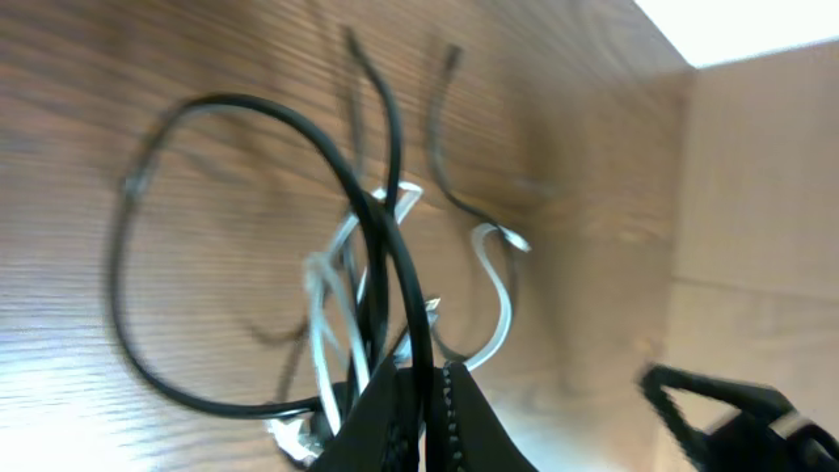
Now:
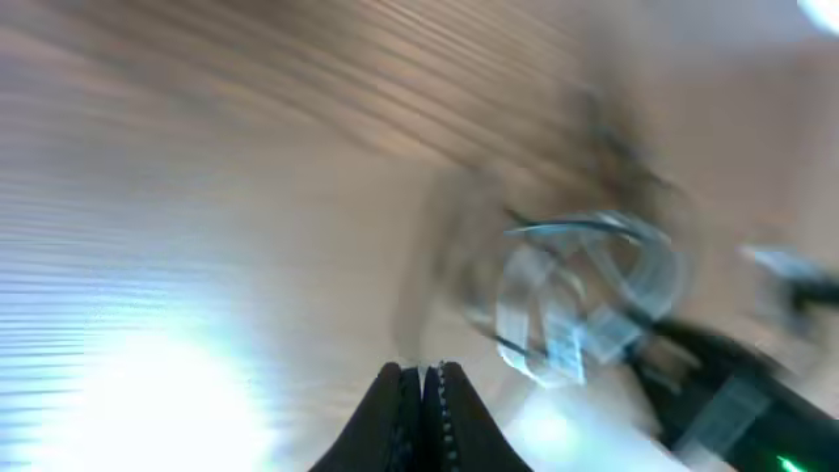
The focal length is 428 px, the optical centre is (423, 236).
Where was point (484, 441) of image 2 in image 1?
on the gripper
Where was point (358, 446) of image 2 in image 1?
on the gripper
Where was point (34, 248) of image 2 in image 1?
out of view
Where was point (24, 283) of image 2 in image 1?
out of view
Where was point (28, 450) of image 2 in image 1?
out of view
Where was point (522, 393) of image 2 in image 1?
hidden
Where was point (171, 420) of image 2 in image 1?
out of view
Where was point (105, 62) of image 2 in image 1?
out of view
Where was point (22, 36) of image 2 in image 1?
out of view
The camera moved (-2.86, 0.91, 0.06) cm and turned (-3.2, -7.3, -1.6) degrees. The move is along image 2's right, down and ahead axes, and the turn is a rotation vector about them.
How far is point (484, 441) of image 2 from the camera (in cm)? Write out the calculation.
Same point in image 1: it moves with the camera, so can't triangulate
Depth ≈ 6.1 cm
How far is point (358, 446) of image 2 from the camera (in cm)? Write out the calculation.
Same point in image 1: it moves with the camera, so can't triangulate
Depth ≈ 6.0 cm
